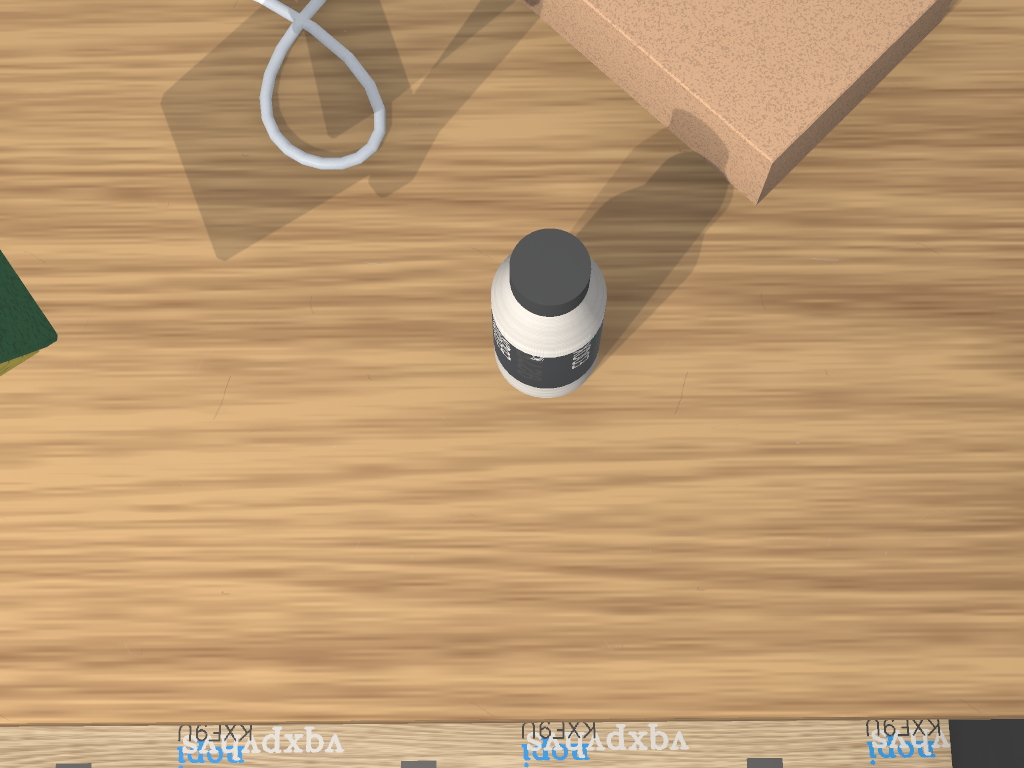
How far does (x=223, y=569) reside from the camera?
0.618 metres

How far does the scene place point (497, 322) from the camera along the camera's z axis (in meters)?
0.576

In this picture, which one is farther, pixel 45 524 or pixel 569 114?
pixel 569 114

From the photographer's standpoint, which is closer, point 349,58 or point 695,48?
point 695,48

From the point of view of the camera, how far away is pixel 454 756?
1.472m

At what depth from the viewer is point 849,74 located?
0.625 m

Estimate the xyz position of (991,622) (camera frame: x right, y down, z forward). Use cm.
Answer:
(19.5, 9.7, 60.9)

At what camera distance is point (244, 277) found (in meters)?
0.653

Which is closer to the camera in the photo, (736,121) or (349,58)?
(736,121)

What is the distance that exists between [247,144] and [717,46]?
8.33 inches

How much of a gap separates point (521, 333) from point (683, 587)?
131mm

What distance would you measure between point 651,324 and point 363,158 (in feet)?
0.483

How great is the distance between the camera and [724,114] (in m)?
0.621

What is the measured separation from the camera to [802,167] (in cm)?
66.5

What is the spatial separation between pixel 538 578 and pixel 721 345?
0.419 feet

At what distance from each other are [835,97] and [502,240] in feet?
0.504

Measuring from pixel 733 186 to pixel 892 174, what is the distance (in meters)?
0.071

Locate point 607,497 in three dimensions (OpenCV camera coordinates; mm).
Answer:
(40, 47, 625)

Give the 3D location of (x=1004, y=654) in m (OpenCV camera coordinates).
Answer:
(0.199, 0.110, 0.606)

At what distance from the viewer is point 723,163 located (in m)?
0.652

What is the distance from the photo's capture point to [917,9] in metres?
0.633
